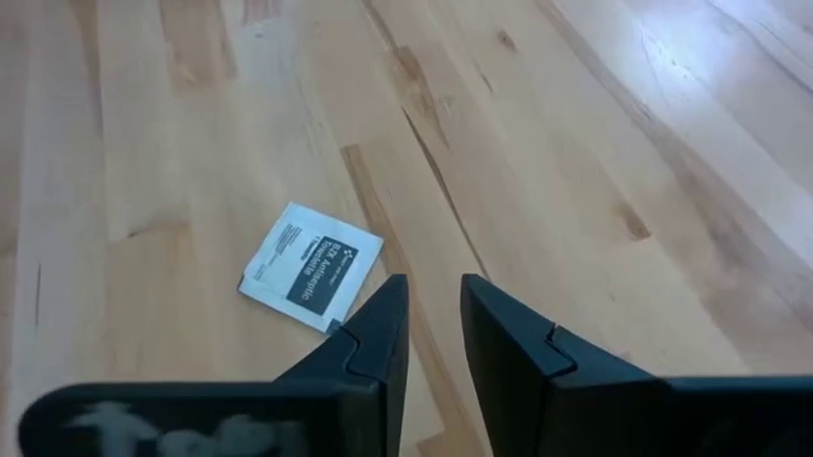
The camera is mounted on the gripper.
the small white packet at column 309, row 267 width across (millimetres): 56
the small white packet at column 309, row 267 depth estimate (millimetres): 204
